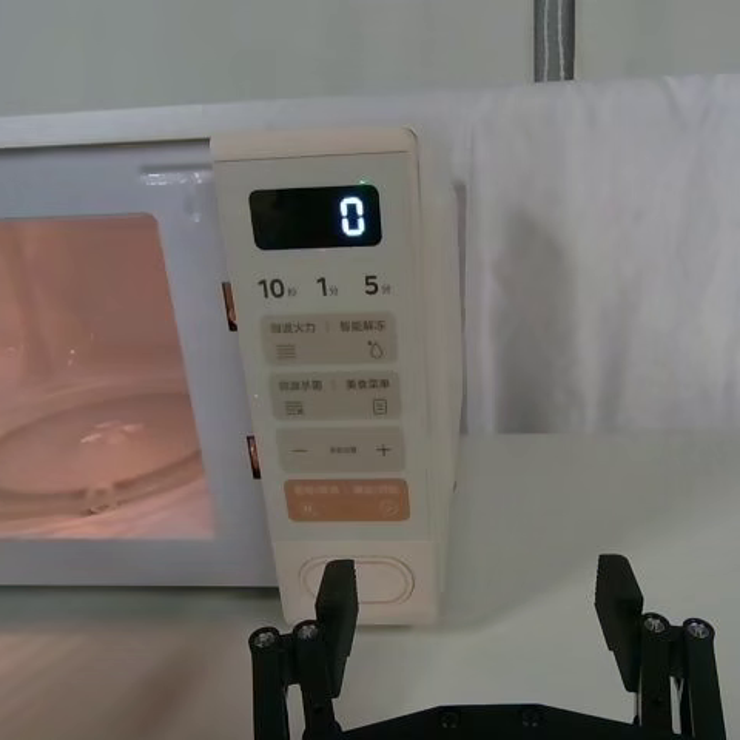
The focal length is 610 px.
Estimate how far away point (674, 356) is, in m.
0.610
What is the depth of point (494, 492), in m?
0.460
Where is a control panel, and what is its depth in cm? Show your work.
Location: (343, 372)
Opposite edges: (325, 128), (387, 624)
Apparent span = sqrt((387 - 325)^2 + (624 - 128)^2) = 500 px
Physical span: about 23.9 cm
Distance = focal length * physical span / apparent span = 610 * 23.9 / 500 = 29.2 cm
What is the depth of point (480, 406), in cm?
64.1
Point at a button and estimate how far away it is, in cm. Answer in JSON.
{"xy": [369, 583], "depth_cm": 30.6}
